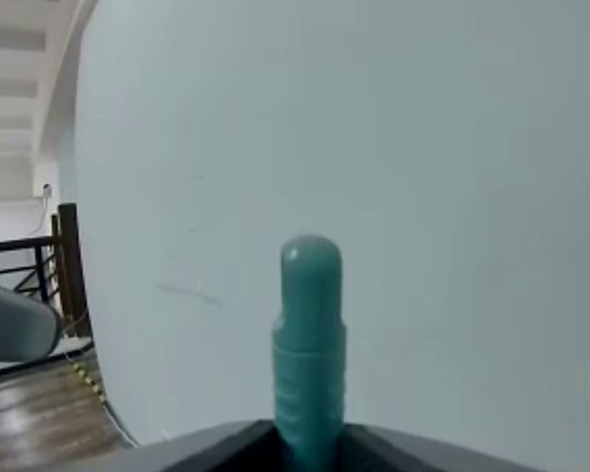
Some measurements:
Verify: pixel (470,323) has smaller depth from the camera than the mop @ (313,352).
no
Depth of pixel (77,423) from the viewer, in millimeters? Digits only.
1687
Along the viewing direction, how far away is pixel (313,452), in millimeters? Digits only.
90
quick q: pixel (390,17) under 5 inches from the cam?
no
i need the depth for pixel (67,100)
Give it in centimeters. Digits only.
217.8
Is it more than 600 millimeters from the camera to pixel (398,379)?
no
